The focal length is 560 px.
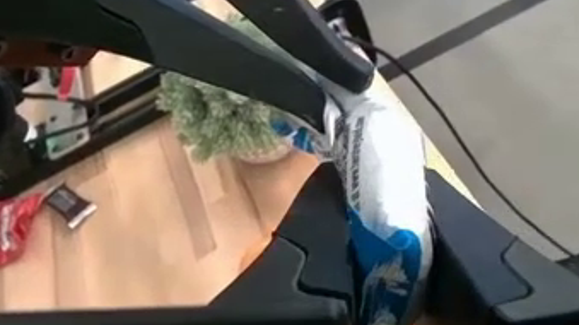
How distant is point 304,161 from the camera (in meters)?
0.567

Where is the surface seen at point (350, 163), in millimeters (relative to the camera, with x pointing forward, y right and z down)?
(90, 10, 0)

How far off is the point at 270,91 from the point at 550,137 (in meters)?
1.459

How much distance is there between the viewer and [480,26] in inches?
66.64

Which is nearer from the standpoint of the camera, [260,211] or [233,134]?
[233,134]

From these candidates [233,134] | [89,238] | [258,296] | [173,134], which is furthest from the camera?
[173,134]

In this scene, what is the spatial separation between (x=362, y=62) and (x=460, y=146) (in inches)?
56.65

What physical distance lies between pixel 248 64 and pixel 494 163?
4.636 feet

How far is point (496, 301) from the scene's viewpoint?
0.061 meters

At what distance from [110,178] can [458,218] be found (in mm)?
612

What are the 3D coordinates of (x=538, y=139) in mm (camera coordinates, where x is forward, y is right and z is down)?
(1408, 658, -59)

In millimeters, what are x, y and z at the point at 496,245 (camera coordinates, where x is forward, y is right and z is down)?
(73, 28, 11)

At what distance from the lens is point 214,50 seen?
10.6 centimetres

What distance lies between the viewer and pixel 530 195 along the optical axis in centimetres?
133.3

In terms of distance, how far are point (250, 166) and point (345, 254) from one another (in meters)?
0.520

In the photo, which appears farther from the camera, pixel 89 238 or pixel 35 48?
pixel 89 238

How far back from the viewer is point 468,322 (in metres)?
0.068

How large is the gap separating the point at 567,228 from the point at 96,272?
1078mm

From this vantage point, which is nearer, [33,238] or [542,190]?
[33,238]

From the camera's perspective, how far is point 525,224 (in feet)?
4.274

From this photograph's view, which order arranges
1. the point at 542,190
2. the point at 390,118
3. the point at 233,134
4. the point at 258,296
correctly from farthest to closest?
the point at 542,190 > the point at 233,134 > the point at 390,118 > the point at 258,296

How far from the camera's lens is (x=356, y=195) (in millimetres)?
85

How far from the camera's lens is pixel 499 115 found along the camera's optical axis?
148.8cm
